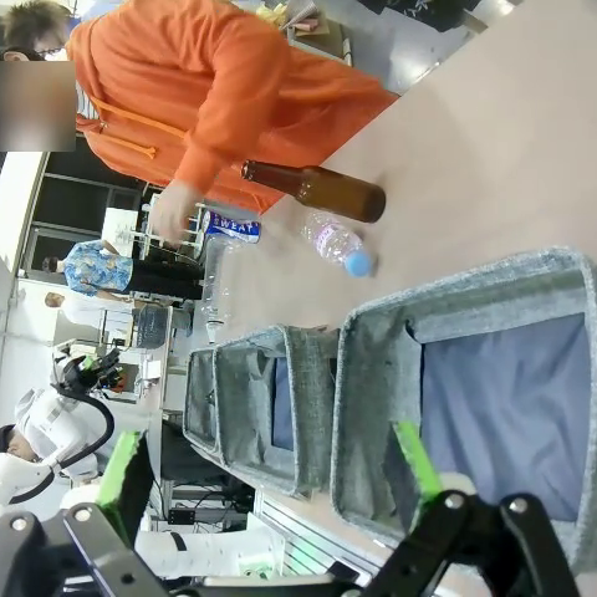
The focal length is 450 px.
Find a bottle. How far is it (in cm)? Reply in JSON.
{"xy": [331, 192], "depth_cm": 54.3}
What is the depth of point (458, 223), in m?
0.44
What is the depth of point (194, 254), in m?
5.18
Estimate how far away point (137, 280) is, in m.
4.42
